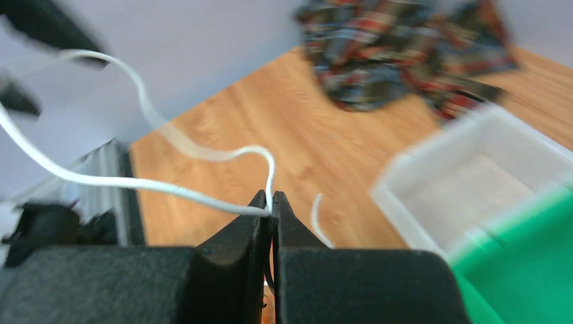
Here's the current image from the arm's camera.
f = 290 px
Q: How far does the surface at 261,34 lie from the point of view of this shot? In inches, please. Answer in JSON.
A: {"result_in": 26.4}
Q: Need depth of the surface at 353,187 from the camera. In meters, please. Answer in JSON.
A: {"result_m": 0.427}
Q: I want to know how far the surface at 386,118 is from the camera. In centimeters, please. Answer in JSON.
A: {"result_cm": 48.2}
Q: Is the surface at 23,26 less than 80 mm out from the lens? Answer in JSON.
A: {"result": false}
